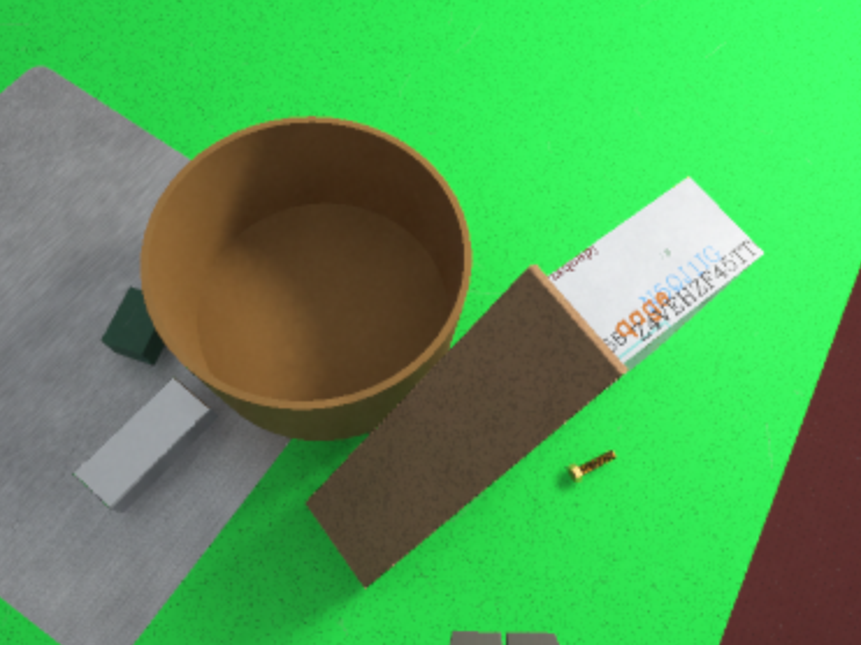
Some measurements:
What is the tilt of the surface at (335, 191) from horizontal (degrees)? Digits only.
87
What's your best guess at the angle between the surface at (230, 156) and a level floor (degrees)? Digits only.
88
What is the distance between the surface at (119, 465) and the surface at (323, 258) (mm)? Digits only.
159
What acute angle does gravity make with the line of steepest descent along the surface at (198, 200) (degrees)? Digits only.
1
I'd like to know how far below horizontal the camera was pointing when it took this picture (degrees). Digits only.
68
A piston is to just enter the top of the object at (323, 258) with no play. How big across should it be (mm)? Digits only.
150
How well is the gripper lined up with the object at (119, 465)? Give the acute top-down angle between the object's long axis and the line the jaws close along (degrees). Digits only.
52
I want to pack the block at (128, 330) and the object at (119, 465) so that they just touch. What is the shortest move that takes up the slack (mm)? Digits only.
21
